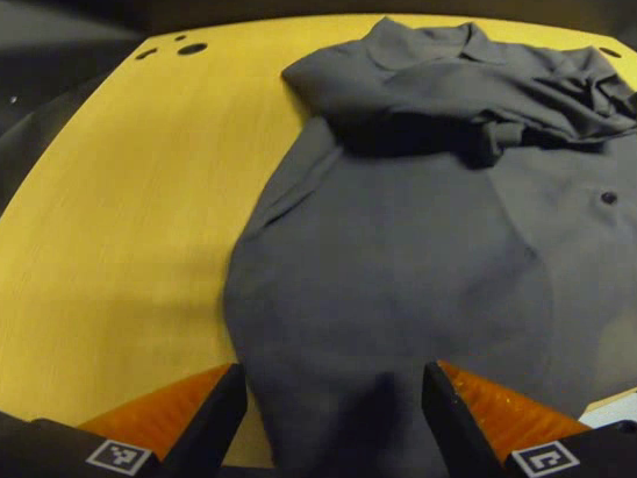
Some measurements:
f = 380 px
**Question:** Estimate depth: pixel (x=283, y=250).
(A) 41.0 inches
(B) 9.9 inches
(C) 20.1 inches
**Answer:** B

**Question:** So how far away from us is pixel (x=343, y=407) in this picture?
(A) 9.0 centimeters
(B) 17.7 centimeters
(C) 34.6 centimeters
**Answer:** B

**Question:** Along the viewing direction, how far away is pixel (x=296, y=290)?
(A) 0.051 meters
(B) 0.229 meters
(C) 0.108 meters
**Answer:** B

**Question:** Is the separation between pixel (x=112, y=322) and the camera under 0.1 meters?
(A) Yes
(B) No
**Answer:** B

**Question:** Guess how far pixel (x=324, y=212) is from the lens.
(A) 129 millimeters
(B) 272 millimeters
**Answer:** B

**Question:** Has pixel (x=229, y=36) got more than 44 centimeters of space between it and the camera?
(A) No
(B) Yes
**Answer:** B

